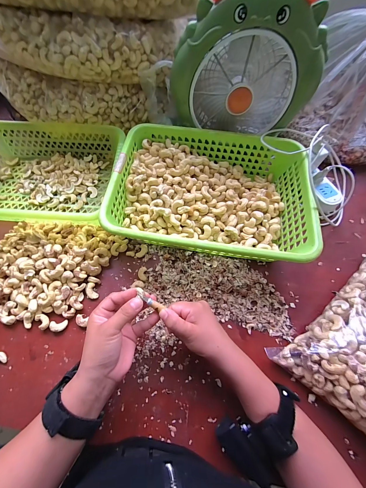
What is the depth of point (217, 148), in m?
0.351
